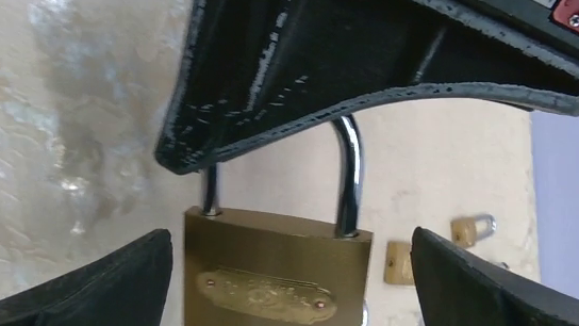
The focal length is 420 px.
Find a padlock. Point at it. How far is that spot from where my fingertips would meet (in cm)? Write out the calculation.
Where the fingertips would meet: pixel (290, 238), depth ≈ 14.9 cm
Padlock: pixel (276, 282), depth ≈ 14.2 cm
Ahead = object depth - fingertip depth = 14.2 - 14.9 = -0.7 cm
Right of the fingertips ≈ -0.5 cm
Down from the fingertips ≈ 1.4 cm
Total distance = sqrt(ahead^2 + right^2 + down^2) = sqrt((-0.7)^2 + (-0.5)^2 + 1.4^2) = 1.6 cm
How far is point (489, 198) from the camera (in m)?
0.465
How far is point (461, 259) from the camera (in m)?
0.109
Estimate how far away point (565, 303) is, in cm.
8.1
